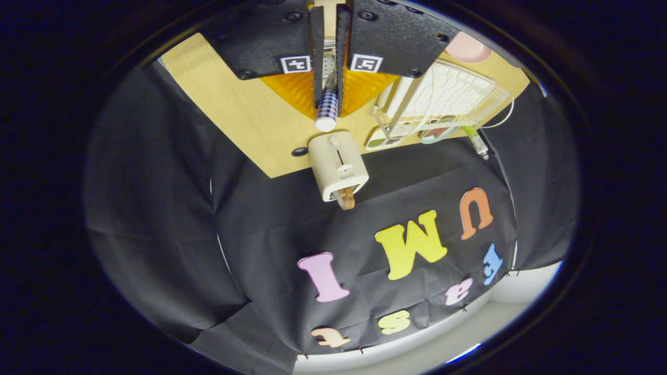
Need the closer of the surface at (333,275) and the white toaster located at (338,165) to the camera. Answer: the white toaster located at (338,165)
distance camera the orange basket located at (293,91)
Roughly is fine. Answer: approximately 9 cm
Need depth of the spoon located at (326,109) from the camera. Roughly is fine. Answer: approximately 10 cm
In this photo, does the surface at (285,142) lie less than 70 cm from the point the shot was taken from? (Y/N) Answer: Y
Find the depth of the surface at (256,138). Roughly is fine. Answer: approximately 35 cm
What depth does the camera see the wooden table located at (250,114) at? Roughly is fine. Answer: approximately 27 cm
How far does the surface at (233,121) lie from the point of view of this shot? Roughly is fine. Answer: approximately 27 cm
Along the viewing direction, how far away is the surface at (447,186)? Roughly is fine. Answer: approximately 72 cm
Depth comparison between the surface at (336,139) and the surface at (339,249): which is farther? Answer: the surface at (339,249)
